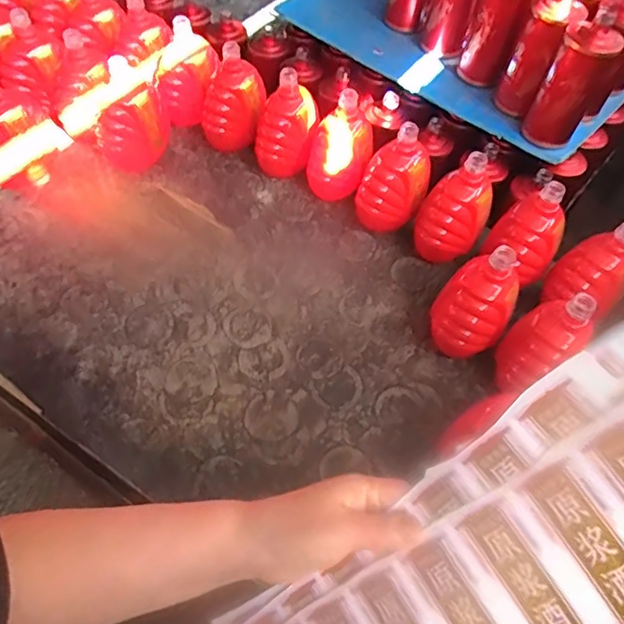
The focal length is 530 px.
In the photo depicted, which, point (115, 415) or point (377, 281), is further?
point (377, 281)

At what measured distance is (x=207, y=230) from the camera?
84.2 centimetres

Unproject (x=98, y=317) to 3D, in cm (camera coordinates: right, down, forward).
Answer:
(-29.8, 0.7, 74.2)

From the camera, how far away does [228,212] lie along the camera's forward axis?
34.10 inches

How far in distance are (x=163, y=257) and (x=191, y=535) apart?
0.516 metres

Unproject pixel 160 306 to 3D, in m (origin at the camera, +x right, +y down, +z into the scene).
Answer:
(-0.217, -0.008, 0.758)

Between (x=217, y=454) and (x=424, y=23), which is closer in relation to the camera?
(x=217, y=454)

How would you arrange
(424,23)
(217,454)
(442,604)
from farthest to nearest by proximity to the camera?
(424,23), (217,454), (442,604)

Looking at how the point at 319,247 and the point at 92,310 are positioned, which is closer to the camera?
the point at 92,310

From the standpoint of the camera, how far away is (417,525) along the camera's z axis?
35.8 cm

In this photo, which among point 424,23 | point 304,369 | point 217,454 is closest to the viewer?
point 217,454

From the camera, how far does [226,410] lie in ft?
2.209

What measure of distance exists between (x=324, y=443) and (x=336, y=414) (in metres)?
0.044

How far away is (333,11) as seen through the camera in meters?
1.090

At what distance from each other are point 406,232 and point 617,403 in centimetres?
58.9

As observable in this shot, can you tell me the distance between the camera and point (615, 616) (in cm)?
29.1

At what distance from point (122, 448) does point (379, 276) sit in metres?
0.432

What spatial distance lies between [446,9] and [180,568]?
0.978 metres

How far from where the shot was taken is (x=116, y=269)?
78.9cm

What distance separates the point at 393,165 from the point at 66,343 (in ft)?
1.708

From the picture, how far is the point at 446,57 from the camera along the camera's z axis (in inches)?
40.36

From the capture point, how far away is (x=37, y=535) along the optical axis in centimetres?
35.7

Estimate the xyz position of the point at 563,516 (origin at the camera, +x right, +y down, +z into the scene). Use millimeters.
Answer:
(146, 119, 308)
